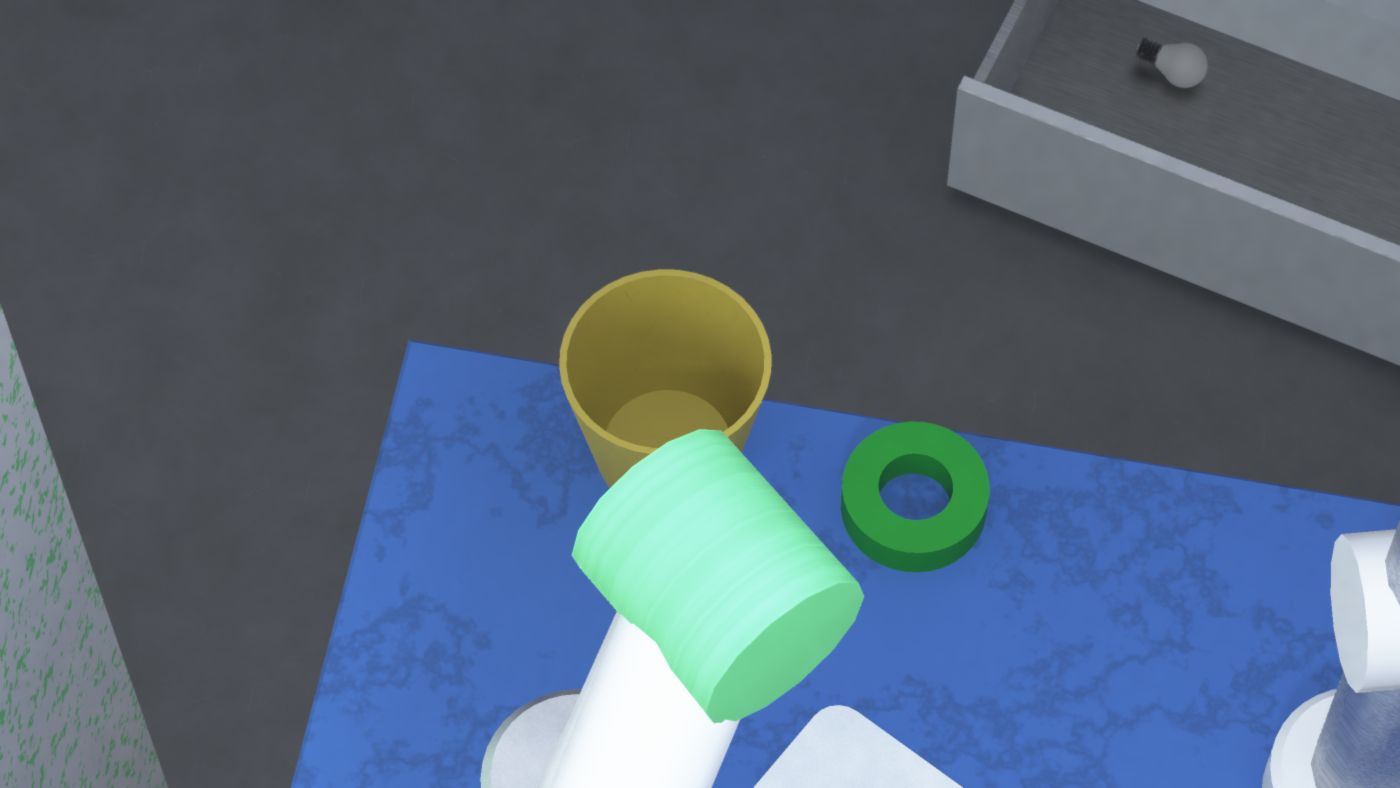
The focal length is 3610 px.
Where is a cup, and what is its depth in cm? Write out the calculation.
Position in the image: (662, 365)
Edges: (566, 395), (768, 341)
Size in the image = sqrt((768 - 566)**2 + (395 - 341)**2) = 209 px
True size ~ 8.8 cm
Distance from the camera = focal length * true size / size in the image = 3610 * 8.8 / 209 = 152.0 cm
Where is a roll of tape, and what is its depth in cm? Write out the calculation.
Position in the image: (928, 460)
Edges: (915, 422), (915, 571)
Size in the image = 571 - 422 = 149 px
True size ~ 6.6 cm
Distance from the camera = focal length * true size / size in the image = 3610 * 6.6 / 149 = 159.9 cm
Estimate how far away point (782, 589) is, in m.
1.08
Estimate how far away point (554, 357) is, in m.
2.58
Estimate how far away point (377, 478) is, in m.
1.57
